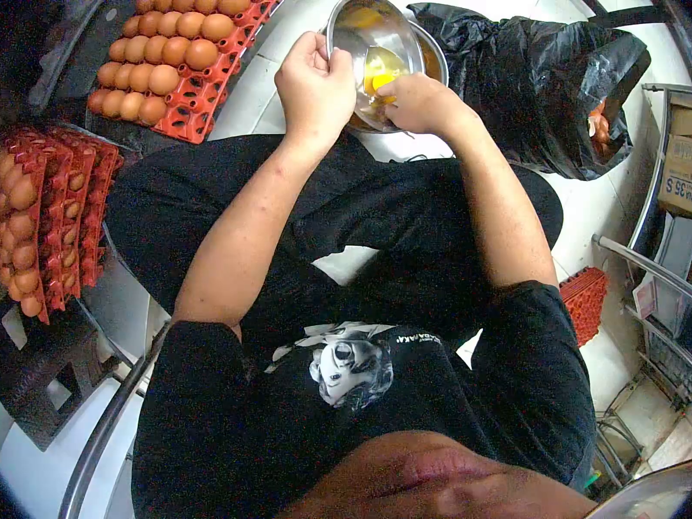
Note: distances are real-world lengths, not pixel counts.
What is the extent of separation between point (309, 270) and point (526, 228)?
38.6 cm

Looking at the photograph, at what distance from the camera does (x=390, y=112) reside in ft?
1.084

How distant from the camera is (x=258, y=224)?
26.6 cm

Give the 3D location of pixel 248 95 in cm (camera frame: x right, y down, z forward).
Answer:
(-20.0, -33.6, 44.5)

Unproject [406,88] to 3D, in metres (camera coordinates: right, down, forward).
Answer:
(0.076, -0.219, 0.286)

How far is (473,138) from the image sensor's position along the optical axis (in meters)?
0.265

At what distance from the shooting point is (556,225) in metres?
0.349

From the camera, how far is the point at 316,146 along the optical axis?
9.78 inches

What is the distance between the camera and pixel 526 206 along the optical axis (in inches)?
11.04

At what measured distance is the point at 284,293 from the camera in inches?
19.38

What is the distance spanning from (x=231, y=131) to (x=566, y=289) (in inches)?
39.63

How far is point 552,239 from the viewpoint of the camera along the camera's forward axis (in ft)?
1.151

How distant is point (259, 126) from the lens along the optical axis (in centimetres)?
48.9

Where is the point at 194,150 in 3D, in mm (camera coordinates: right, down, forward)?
(-208, -149, 301)
